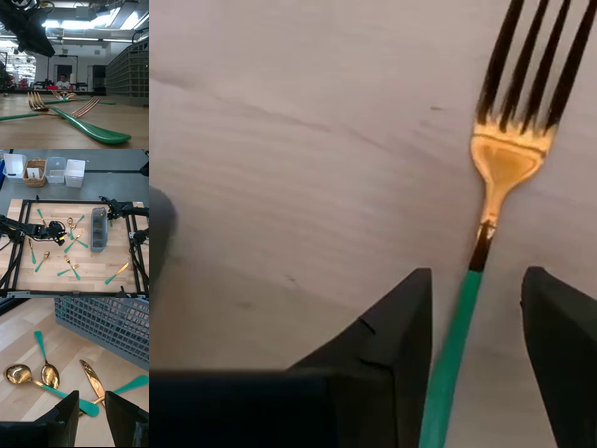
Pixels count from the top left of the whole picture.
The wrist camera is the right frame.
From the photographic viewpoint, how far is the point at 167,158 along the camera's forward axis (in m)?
0.130

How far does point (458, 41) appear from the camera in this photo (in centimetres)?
11.4

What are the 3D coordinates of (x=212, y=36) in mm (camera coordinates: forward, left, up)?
(127, 46, 55)

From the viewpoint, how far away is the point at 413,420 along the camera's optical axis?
0.079m

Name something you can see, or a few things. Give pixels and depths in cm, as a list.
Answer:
- fork (509, 159): 11.0 cm

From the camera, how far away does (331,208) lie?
0.399ft

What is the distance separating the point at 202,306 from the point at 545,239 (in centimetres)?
10.2

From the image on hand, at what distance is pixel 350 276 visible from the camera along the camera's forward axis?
0.396 ft

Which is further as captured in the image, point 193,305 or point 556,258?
point 193,305

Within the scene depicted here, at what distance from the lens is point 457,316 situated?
0.372ft

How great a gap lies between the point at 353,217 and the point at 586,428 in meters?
0.079

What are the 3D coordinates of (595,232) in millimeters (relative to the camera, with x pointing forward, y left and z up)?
(107, -63, -2)

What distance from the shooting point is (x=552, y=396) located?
0.264 feet

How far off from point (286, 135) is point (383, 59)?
3.6 centimetres

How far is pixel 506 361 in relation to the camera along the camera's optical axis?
112 mm

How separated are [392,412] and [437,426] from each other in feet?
0.214
